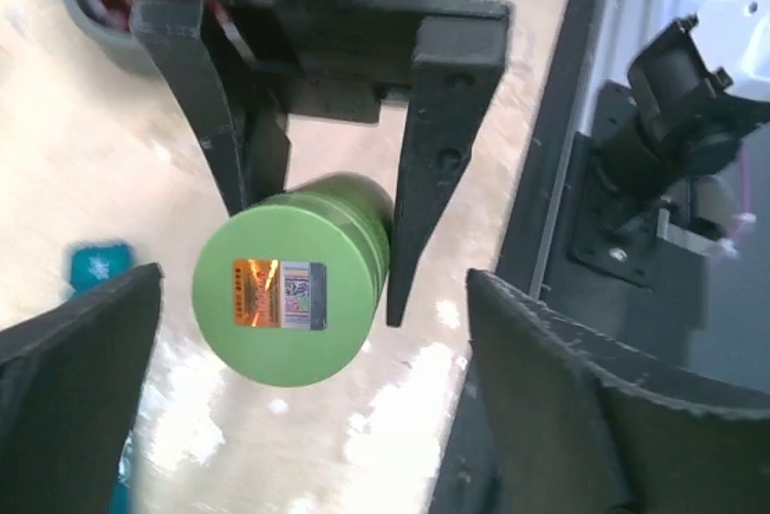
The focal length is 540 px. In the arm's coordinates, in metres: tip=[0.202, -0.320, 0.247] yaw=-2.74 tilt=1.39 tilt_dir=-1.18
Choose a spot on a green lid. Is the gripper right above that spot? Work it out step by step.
Green lid: pixel (287, 282)
Spot straight below the gripper: (311, 282)
Gap right in the image ≈ -0.006 m
Gap up in the image ≈ -0.002 m
Image right, in the arm's axes = (cos(yaw), sin(yaw)) = (cos(-2.74), sin(-2.74)) = (-0.920, -0.391)
Image up, in the arm's axes = (-sin(yaw), cos(yaw)) = (0.391, -0.920)
Move = gap right · image right + gap up · image up = -0.006 · (-0.920, -0.391) + (-0.002) · (0.391, -0.920) = (0.005, 0.004) m
Target = tip + move = (0.202, -0.320) + (0.005, 0.004) = (0.207, -0.316) m
Length of the move = √(0.005² + 0.004²) = 0.006 m
Lined up (within 0.02 m)? 0.006 < 0.02, so yes
